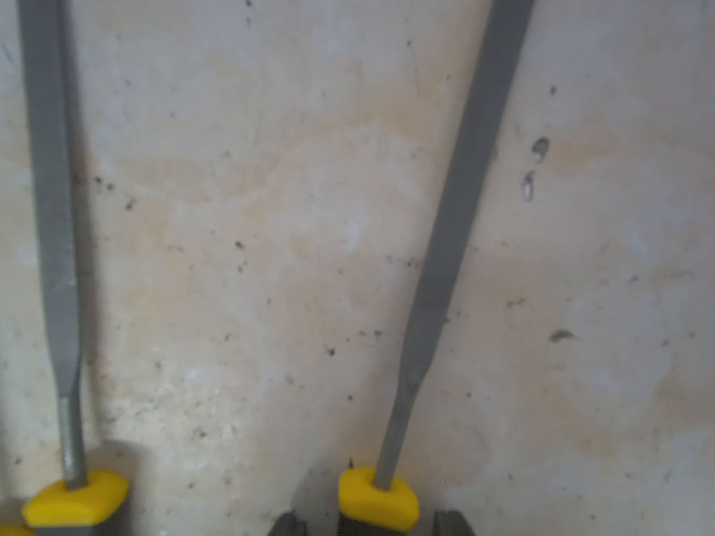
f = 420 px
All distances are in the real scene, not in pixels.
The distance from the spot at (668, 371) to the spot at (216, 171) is 0.100 m.
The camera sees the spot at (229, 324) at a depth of 0.087 m.
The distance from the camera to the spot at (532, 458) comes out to 0.089 m.
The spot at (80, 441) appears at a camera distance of 0.088 m.
